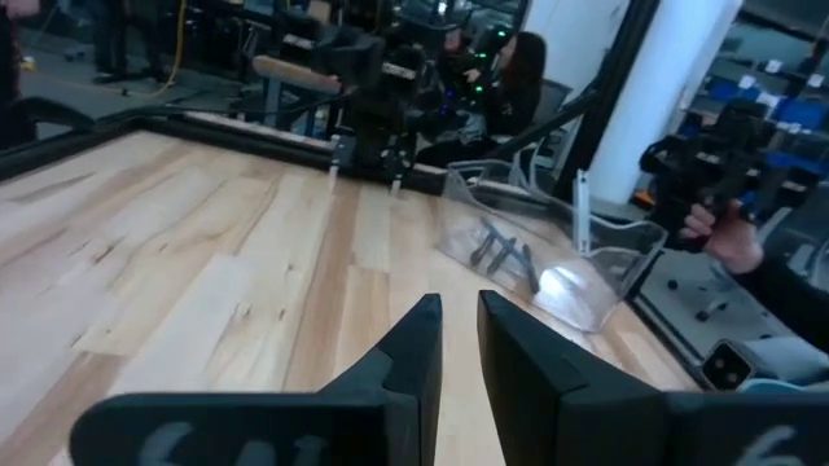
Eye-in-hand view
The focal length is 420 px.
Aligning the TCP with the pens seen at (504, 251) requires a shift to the right.
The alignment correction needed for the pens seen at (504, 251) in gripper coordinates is 9.4 cm right and 13.7 cm down.
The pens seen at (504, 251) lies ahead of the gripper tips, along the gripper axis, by 38.2 cm.
